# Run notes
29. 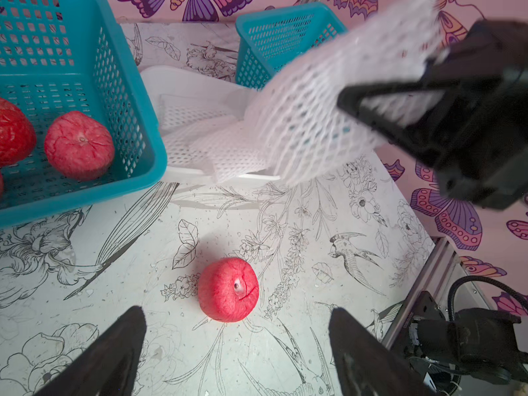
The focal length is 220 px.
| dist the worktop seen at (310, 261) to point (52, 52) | 48.7 centimeters. |
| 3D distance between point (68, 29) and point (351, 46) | 34.8 centimeters. |
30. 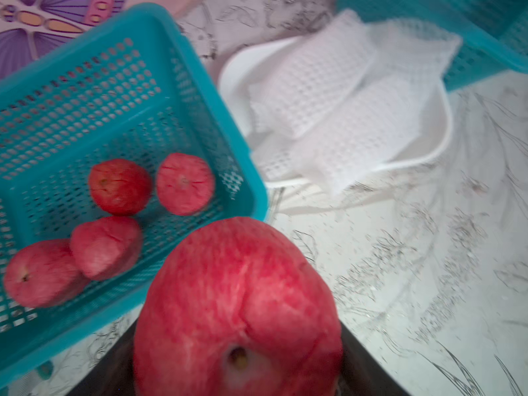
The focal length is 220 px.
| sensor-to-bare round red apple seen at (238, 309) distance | 5.9 centimeters. |
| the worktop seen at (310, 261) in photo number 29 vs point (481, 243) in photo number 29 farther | Point (481, 243) in photo number 29. |
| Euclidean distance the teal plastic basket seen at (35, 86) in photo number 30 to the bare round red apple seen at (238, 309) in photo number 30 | 32.2 centimeters. |
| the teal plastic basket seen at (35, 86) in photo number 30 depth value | 21.4 centimeters. |
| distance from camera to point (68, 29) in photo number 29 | 25.5 centimeters. |
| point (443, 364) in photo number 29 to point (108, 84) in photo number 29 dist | 69.9 centimeters. |
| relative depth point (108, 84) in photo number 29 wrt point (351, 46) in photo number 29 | 12.4 centimeters. |
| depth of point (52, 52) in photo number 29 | 26.3 centimeters. |
